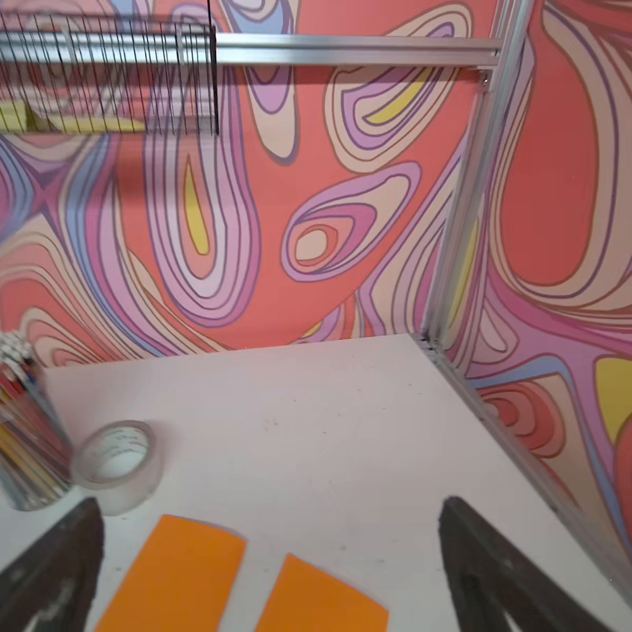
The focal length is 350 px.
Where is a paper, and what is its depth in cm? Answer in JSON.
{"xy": [174, 591], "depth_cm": 35.1}
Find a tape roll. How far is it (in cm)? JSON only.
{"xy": [118, 459], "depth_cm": 46.7}
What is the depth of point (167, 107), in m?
0.493
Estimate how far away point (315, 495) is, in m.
0.438
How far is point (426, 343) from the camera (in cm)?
74.4
